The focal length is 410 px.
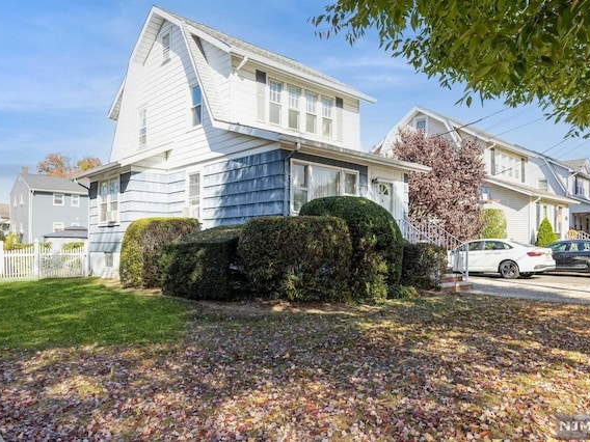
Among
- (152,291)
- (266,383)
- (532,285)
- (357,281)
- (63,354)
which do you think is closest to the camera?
(266,383)

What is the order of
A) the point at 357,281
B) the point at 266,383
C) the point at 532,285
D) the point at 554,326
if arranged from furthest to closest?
1. the point at 532,285
2. the point at 357,281
3. the point at 554,326
4. the point at 266,383

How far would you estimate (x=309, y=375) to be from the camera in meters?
4.34

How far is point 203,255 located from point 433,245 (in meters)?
6.01

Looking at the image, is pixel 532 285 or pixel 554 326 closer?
pixel 554 326

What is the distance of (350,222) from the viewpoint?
9.01m

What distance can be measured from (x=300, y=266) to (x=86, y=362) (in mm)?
4329

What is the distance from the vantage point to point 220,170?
12521mm

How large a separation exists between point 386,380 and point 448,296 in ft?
22.0

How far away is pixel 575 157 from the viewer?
34.4 m

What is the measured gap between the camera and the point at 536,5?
3.54 m

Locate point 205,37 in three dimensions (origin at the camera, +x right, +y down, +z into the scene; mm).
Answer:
(-2840, -5782, 12860)

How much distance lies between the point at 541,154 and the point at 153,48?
28.4 meters

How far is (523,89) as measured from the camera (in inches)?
232

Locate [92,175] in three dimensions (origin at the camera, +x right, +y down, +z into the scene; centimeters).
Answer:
(-765, -171, 1533)

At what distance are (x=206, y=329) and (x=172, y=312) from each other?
1555mm

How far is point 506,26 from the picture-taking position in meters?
3.71

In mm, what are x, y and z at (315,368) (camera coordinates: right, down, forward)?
(222, 1639, 4541)

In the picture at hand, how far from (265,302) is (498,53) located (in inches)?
255

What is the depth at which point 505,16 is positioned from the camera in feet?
14.5

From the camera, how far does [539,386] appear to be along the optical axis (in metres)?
3.96

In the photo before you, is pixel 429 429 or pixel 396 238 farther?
pixel 396 238

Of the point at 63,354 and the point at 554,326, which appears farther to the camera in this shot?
the point at 554,326
